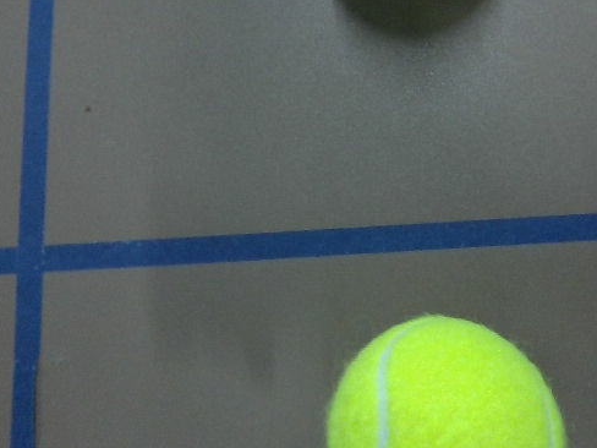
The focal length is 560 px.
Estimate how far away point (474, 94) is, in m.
0.222
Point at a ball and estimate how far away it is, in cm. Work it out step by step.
Position in the image: (438, 398)
Endpoints: (333, 396), (553, 396)
Size in the image = 553 - 333 = 220 px
True size ≈ 6.4 cm
Depth = focal length · true size / size in the image = 560 · 6.4 / 220 = 16.3 cm
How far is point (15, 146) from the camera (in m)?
0.224
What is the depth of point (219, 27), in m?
0.228
